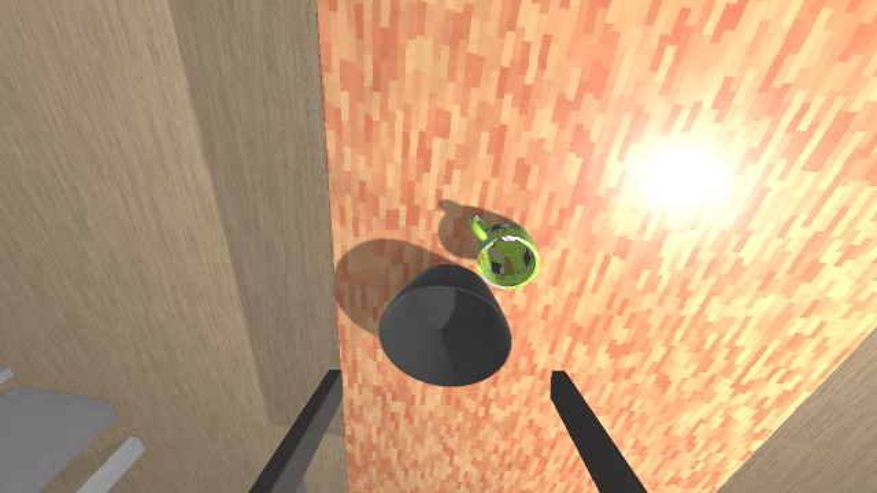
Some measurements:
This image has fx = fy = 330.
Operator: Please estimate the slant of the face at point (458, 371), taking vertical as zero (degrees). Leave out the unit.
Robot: 13
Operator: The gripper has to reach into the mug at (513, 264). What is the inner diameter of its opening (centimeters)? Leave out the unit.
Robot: 6.2
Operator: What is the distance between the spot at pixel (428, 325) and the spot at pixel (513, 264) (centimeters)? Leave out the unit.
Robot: 17.0
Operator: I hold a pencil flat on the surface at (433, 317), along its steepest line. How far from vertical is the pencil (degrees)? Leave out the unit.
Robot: 90
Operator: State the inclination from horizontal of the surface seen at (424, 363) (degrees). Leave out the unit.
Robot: 76
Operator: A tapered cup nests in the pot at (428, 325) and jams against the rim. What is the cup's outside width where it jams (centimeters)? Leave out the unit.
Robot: 16.3
